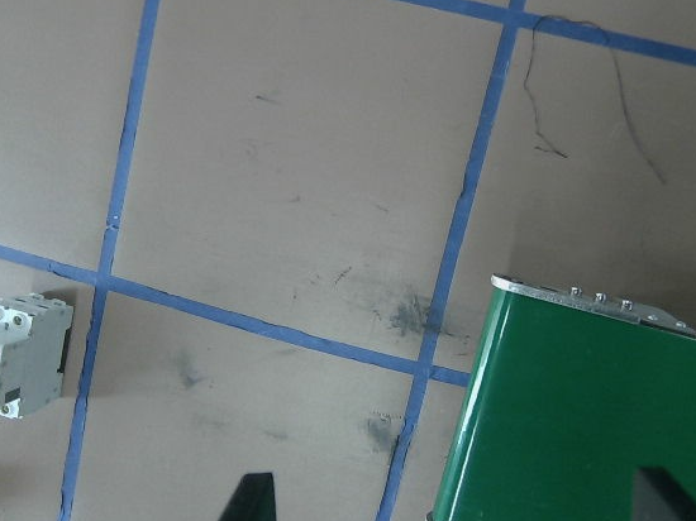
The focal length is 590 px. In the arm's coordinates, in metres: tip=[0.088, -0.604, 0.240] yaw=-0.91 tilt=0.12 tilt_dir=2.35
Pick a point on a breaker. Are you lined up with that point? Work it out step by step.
Breaker: pixel (33, 323)
Spot straight below the gripper: (462, 314)
Gap right in the picture ≈ -0.288 m
Gap up in the picture ≈ 0.000 m
Picture right, in the arm's axes = (cos(yaw), sin(yaw)) = (cos(-0.91), sin(-0.91)) = (0.614, -0.790)
Picture up, in the arm's axes = (-sin(yaw), cos(yaw)) = (0.790, 0.614)
Move = gap right * picture right + gap up * picture up = -0.288 * (0.614, -0.790) + 0.000 * (0.790, 0.614) = (-0.177, 0.228) m
New position = tip + move = (0.088, -0.604) + (-0.177, 0.228) = (-0.089, -0.376) m
Length of the move = sqrt((-0.177)^2 + 0.228^2) = 0.289 m
Lined up (within 0.02 m)? 0.289 >= 0.02, so no
